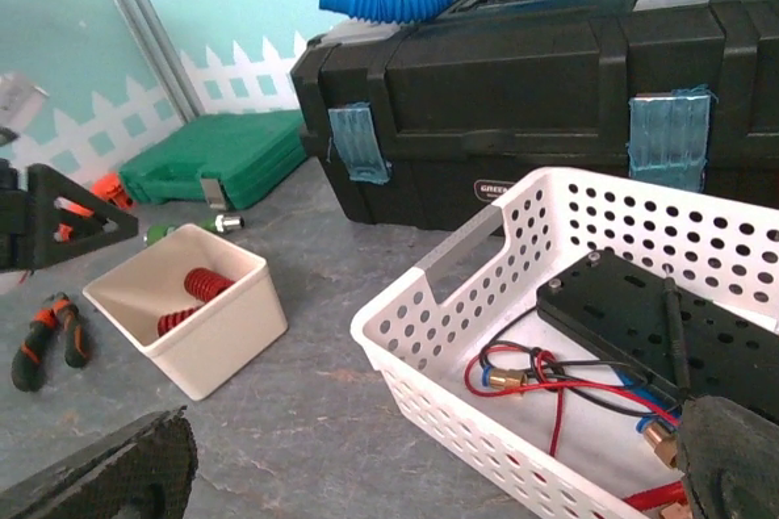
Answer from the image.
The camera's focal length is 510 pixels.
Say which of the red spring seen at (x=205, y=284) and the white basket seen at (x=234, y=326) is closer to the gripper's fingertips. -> white basket
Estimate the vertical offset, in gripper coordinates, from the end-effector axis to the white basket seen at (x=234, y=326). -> 15.0 cm down
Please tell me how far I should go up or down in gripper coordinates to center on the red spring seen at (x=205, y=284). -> 16.2 cm down
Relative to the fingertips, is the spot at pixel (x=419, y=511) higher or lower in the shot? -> lower
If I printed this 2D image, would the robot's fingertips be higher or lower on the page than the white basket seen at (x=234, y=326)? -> lower
